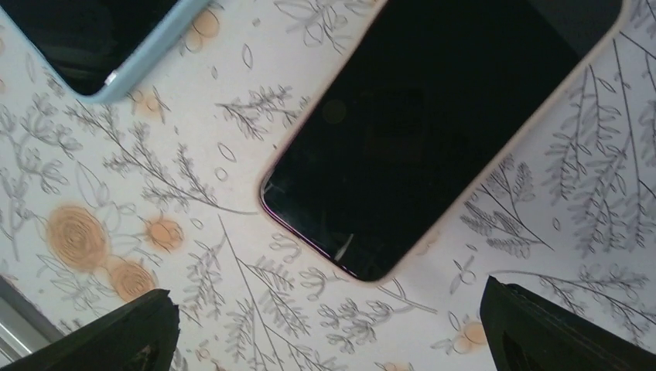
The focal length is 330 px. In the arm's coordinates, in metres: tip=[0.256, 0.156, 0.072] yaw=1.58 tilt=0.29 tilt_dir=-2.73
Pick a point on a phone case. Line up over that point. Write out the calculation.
Phone case: at (162, 38)
Where the gripper would land: (351, 242)
Offset right in the picture ≈ -0.082 m
Offset up in the picture ≈ 0.091 m
Picture right, in the arm's axes = (cos(yaw), sin(yaw)) = (cos(1.58), sin(1.58)) = (-0.009, 1.000)
Picture up, in the arm's axes = (-sin(yaw), cos(yaw)) = (-1.000, -0.009)
Move = offset right × picture right + offset up × picture up = -0.082 × (-0.009, 1.000) + 0.091 × (-1.000, -0.009) = (-0.090, -0.083) m
Goal = tip + move = (0.256, 0.156) + (-0.090, -0.083) = (0.166, 0.073) m
Length of the move = √((-0.090)² + (-0.083)²) = 0.122 m
Lined up before the move (within 0.02 m)? 0.122 ≥ 0.02, so no
